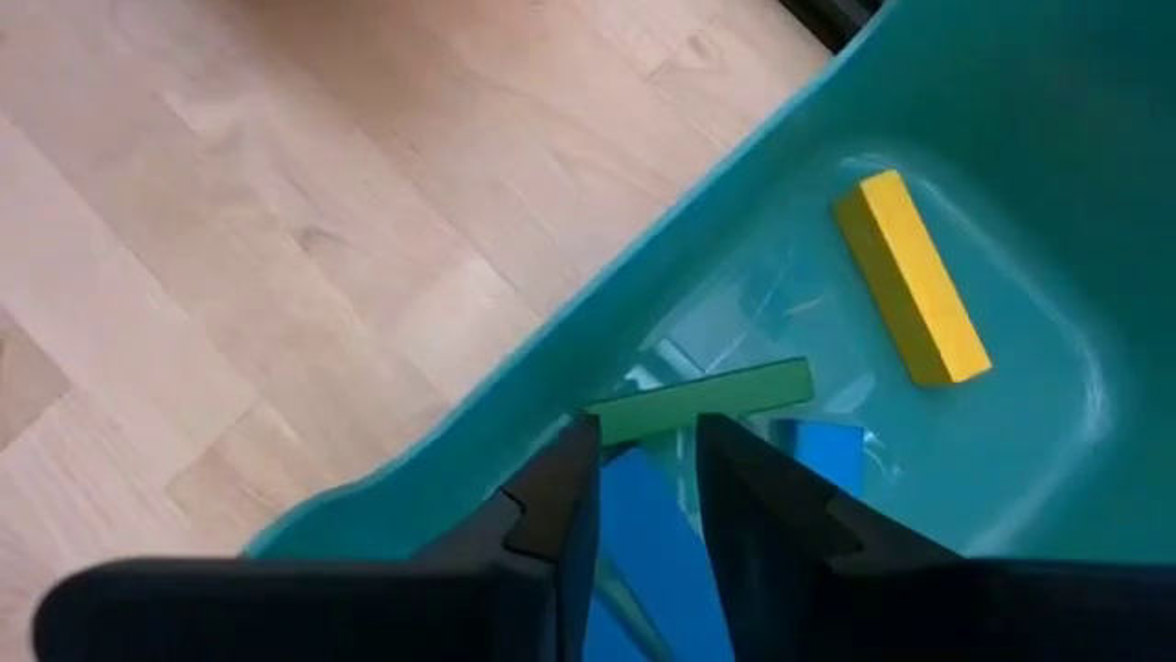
If y grows downward from the top of the photo, does the green block seen at (x=765, y=387) have a bigger y than the blue block seen at (x=651, y=543)?
=> no
Suppose the yellow block seen at (x=941, y=348) is pushed on its right side, camera view. Does it slide toward the blue block seen at (x=651, y=543)?
=> yes
If x-coordinates increased from the right edge toward the left edge, would the yellow block seen at (x=941, y=348) have a lower x-coordinate than the blue block seen at (x=651, y=543)?
=> yes
Moving the green block seen at (x=765, y=387) which way, left or right, would make it more off-centre in the picture?
=> right
